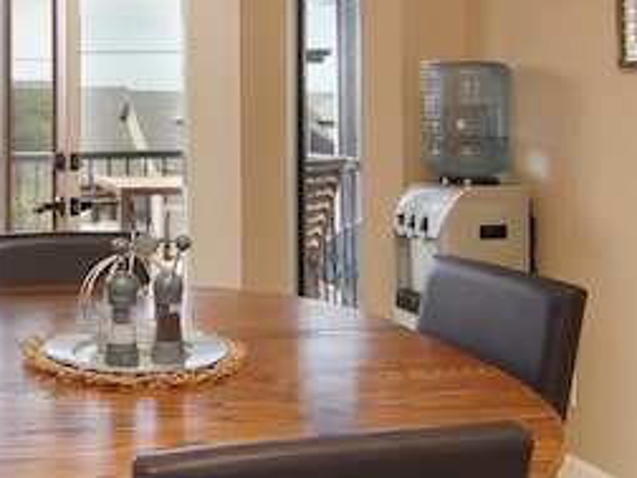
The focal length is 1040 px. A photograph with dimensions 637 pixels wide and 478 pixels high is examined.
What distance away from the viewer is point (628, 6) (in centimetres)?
323

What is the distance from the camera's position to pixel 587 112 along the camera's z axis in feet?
11.3

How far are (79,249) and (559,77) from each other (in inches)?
67.1

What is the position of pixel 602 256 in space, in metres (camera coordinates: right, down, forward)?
(0.86, 0.05, 3.39)

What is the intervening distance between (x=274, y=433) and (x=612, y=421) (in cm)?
219

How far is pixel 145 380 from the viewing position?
66.1 inches

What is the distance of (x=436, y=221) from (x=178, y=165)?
54.8 inches

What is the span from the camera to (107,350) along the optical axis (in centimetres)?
177

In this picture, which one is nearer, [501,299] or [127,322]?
[127,322]

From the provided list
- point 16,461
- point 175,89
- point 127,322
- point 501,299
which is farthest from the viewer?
point 175,89

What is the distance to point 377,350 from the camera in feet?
6.49

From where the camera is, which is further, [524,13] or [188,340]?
[524,13]

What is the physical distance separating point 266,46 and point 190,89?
343 millimetres

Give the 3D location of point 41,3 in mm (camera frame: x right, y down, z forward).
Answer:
(-953, -816, 3481)

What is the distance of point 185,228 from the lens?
163 inches

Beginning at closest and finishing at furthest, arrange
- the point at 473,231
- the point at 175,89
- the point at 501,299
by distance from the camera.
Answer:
the point at 501,299 → the point at 473,231 → the point at 175,89

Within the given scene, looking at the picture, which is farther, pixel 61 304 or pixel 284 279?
pixel 284 279

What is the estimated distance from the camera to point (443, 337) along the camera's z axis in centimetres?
230

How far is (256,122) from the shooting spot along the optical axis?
13.5ft

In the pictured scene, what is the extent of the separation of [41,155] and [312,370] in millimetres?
2078

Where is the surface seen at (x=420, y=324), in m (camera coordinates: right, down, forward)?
(0.22, 0.19, 2.38)

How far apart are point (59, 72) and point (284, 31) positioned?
3.44ft

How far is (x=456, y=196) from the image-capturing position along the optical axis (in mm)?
3436
